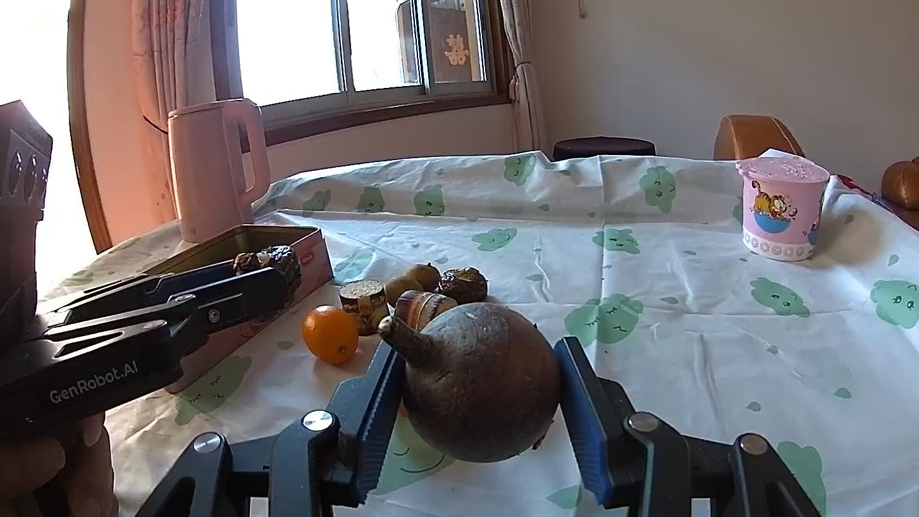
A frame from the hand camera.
If the image is split into two equal columns numbered 0 and 1 from the left, which holds the tall pink kettle, column 1 or column 0?
column 0
If the wrist camera rolled 180 degrees about its lens axis, on which side of the pink cartoon cup would the tall pink kettle appear, left or right?
right
Compared with the spot now at the image centre, does the pink cartoon cup slip out of the picture later or earlier when the camera turns right?
later
If the pink cartoon cup and the tall pink kettle were slid sideways until both sat on one line of sight from the camera, which would block the view of the other, the pink cartoon cup or the tall pink kettle?
the pink cartoon cup
Measuring in pixels up from the bottom edge of the photo, is the large dark round fruit at (481, 396) at a greater height than the pink cartoon cup?
no
Would the camera flash's light be weaker by the time it reached the pink cartoon cup than at the tall pink kettle?
no
